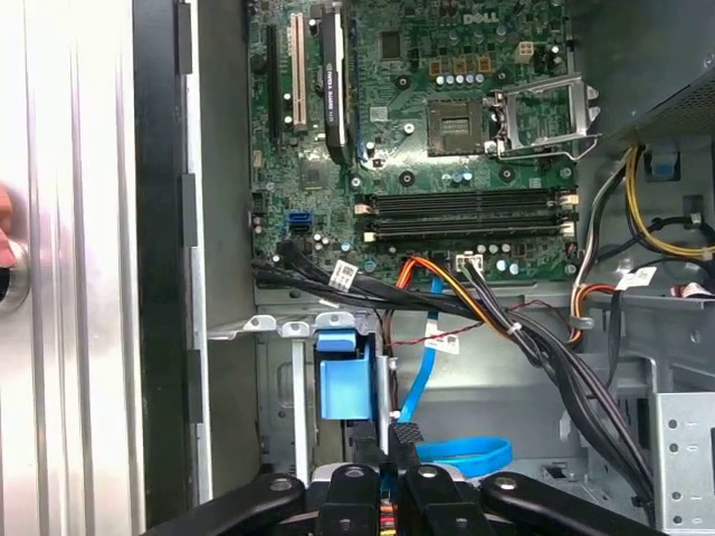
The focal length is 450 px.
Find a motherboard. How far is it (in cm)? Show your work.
Position in the image: (381, 162)
Edges: (253, 141), (539, 141)
Size in the image = 539 - 253 = 286 px
True size ~ 21.7 cm
Distance from the camera = focal length * true size / size in the image = 450 * 21.7 / 286 = 34.1 cm
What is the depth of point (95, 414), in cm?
36.9
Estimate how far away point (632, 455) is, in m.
0.22
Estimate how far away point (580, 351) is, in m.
0.31
